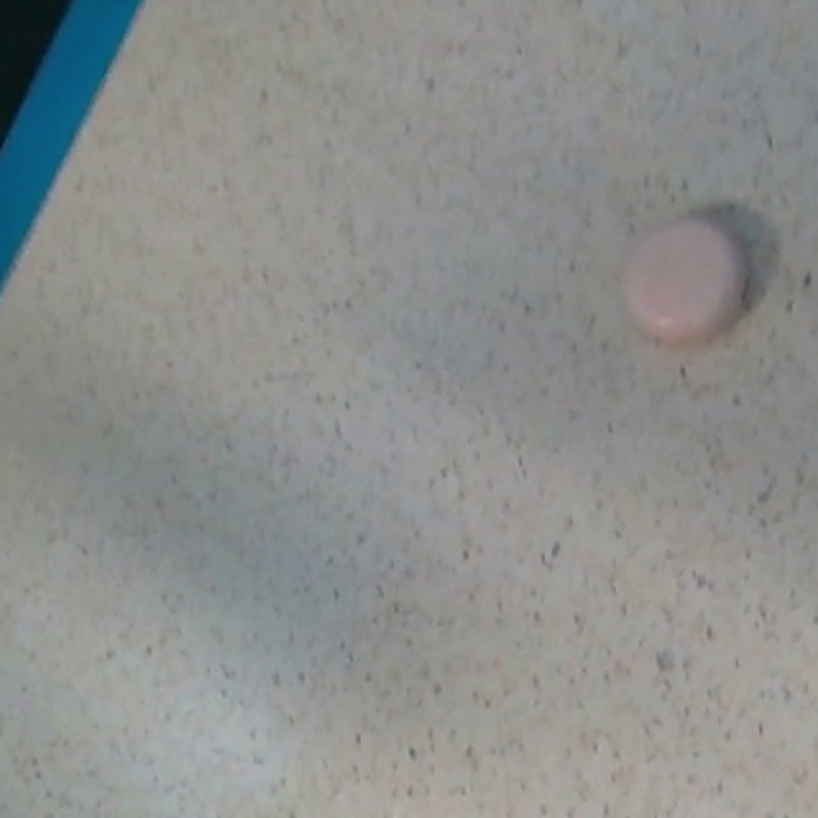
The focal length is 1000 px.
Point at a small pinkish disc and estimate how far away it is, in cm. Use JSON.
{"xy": [686, 272], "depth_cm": 38.0}
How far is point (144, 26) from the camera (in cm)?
56.4
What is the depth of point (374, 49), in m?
0.487
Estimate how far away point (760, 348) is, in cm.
38.3
